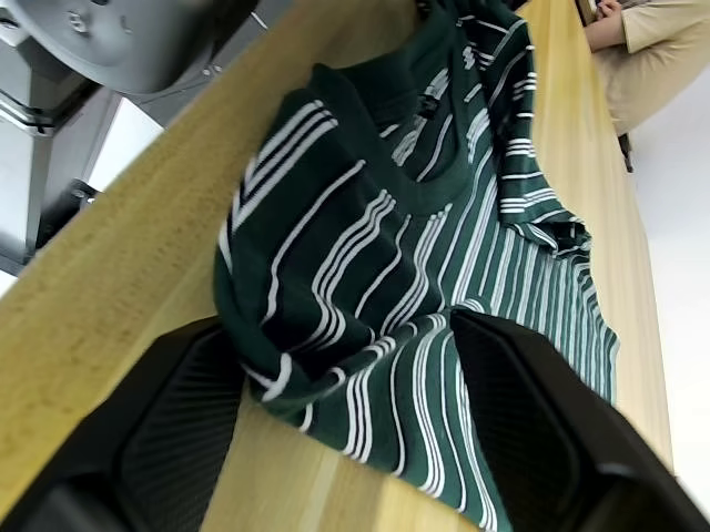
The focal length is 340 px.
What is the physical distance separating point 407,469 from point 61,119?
12.84 inches

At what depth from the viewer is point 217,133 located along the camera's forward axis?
0.108 meters

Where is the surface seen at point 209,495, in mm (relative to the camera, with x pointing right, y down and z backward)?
(-32, 45, -73)

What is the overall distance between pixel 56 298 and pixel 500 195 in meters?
0.258

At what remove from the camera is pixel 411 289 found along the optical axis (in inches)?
5.92

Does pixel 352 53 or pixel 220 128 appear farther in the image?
pixel 352 53

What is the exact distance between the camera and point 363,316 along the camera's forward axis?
0.426 ft

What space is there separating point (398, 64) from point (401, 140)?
0.103 feet

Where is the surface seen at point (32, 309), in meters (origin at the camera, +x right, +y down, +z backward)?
(-0.071, 0.005, -0.073)

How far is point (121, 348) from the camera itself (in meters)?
0.082

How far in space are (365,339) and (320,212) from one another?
0.159 feet

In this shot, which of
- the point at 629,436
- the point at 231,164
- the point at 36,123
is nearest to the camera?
the point at 629,436

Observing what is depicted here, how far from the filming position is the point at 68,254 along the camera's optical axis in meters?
0.079

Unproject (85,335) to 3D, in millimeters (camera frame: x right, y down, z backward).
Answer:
(-63, 12, -78)

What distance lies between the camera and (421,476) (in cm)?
14.6

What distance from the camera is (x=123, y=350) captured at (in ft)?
0.270

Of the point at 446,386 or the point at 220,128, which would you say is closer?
the point at 220,128

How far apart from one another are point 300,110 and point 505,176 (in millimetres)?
186

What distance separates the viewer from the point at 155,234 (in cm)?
9.2

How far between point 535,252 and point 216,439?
11.31 inches

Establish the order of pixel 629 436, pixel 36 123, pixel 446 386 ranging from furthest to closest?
pixel 36 123 > pixel 446 386 > pixel 629 436

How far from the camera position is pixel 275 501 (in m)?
0.104

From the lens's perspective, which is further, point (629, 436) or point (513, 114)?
point (513, 114)
